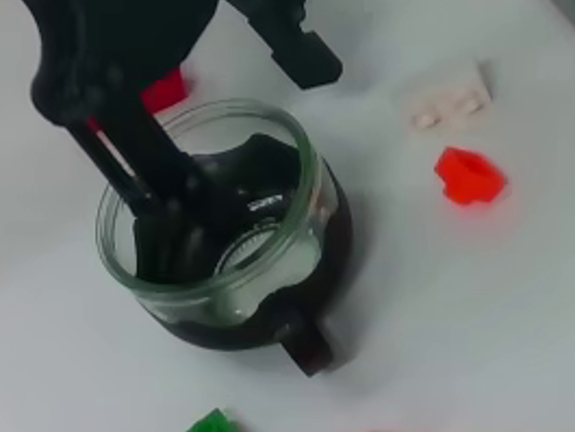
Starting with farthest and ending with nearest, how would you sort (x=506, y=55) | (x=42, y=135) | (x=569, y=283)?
(x=42, y=135) > (x=506, y=55) > (x=569, y=283)

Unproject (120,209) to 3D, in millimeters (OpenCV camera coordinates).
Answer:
(-55, -2, 437)

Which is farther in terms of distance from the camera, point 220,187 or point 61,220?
point 61,220

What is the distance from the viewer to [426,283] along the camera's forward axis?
1.368 feet

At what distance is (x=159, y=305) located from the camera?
403 mm

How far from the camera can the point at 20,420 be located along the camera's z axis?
459mm

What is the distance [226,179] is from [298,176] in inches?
0.94

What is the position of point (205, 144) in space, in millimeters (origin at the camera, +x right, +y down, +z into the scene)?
(-28, -24, 445)

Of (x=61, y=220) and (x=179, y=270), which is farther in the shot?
(x=61, y=220)

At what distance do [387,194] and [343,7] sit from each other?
0.319ft

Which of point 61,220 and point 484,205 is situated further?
point 61,220

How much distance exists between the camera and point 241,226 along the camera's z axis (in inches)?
17.01

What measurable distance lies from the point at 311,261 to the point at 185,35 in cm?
7.9

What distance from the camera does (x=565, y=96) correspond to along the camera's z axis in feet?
1.43

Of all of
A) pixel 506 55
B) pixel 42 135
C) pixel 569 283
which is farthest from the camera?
pixel 42 135

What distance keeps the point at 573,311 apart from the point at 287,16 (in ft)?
0.44

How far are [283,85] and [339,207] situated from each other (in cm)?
9.4

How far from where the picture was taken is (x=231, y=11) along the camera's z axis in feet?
1.76

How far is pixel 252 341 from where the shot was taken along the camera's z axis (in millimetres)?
410

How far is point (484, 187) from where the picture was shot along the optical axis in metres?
0.42

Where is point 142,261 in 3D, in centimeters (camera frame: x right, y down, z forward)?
(-4.6, 1.5, 42.1)

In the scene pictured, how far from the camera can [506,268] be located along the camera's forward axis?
0.41 meters

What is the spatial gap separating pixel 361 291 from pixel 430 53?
10.1 cm
